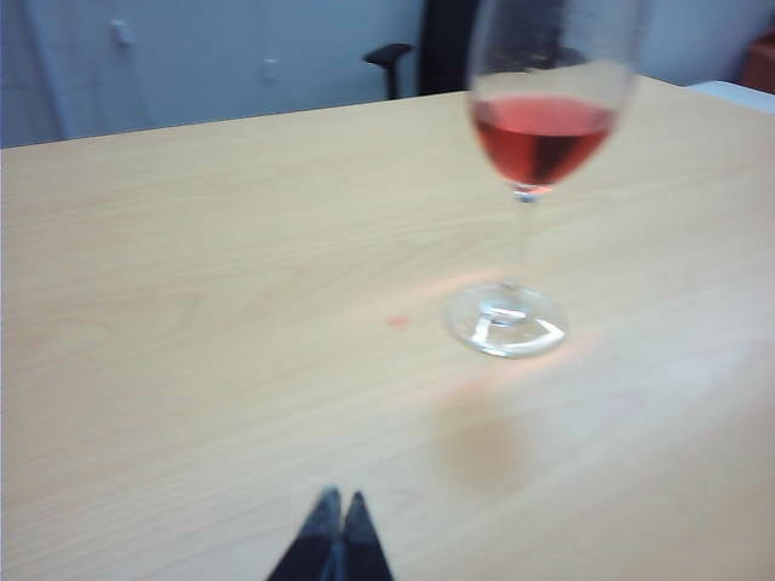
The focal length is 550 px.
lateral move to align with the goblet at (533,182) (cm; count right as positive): +7.5
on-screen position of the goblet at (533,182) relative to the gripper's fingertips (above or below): above
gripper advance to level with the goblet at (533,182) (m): 0.203
